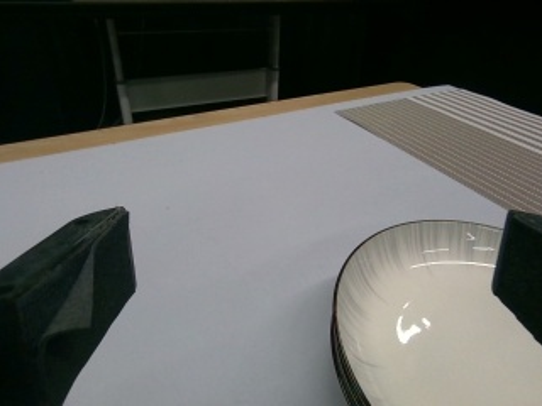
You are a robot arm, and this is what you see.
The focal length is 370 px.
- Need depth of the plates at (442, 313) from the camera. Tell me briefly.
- The distance between the lens and the plates at (442, 313) is 0.23 meters.
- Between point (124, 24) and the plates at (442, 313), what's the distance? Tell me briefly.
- The segment joining point (124, 24) and the plates at (442, 313) has a length of 1.64 meters.
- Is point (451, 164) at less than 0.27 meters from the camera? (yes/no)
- no
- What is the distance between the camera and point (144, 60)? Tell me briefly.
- From the lens, point (144, 60) is about 1.58 meters away.
